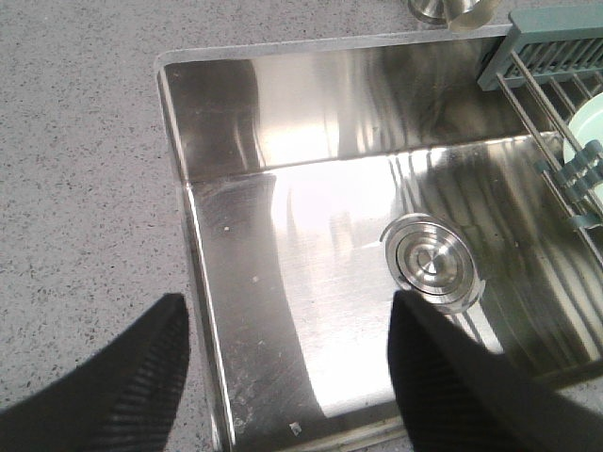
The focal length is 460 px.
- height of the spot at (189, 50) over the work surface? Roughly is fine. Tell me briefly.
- The spot at (189, 50) is 0 cm above the work surface.
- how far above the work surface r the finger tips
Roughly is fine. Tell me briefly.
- To bring its tips level with the work surface, the hand must descend 18 cm.
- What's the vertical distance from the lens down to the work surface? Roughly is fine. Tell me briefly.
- The camera is 30 cm above the work surface.
